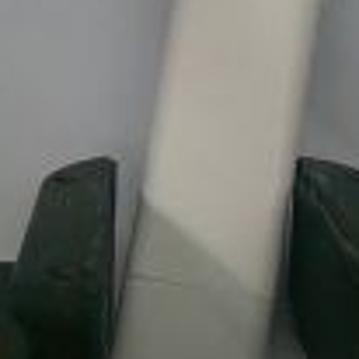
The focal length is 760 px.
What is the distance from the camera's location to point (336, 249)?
0.261 ft

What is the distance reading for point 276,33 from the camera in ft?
0.30

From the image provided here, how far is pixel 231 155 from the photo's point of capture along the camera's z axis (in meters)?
0.08

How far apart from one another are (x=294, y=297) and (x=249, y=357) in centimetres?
1.4

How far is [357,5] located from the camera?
0.395ft

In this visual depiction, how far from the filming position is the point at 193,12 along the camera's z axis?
0.301ft

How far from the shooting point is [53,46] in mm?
122

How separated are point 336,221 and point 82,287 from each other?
29 mm

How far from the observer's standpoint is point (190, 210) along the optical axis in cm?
8.3

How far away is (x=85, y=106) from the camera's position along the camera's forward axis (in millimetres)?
120

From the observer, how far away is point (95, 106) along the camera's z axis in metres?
0.12

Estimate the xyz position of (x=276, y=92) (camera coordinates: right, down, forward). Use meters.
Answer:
(0.011, -0.010, 0.084)

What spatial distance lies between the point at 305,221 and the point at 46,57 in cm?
5.5

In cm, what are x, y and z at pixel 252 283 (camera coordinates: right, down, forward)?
(0.8, 1.1, 8.3)

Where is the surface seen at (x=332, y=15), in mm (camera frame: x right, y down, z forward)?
(24, -26, 120)

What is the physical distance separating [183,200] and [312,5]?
0.03m

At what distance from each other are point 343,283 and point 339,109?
46mm
